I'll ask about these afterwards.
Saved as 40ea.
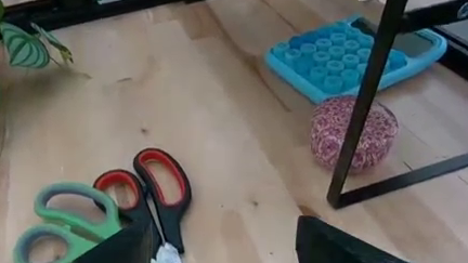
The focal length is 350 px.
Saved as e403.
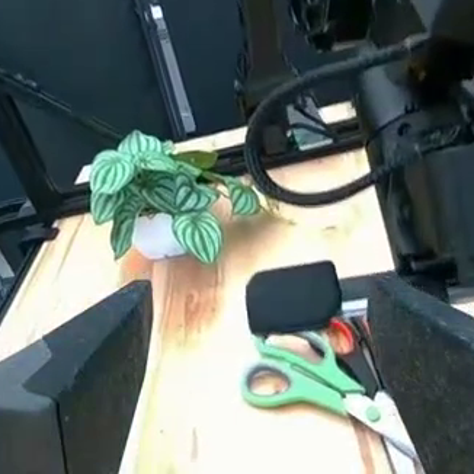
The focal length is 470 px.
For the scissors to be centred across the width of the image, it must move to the left.
